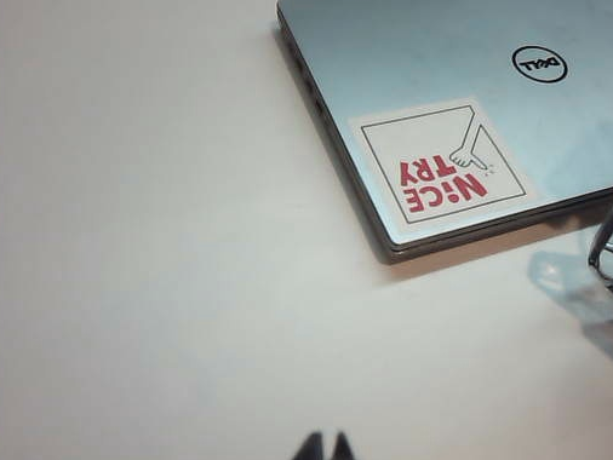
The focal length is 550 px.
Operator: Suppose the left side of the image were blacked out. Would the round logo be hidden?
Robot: no
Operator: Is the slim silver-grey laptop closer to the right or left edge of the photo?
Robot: right
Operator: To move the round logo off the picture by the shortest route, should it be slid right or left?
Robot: right
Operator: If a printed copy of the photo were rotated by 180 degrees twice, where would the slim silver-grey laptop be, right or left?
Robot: right
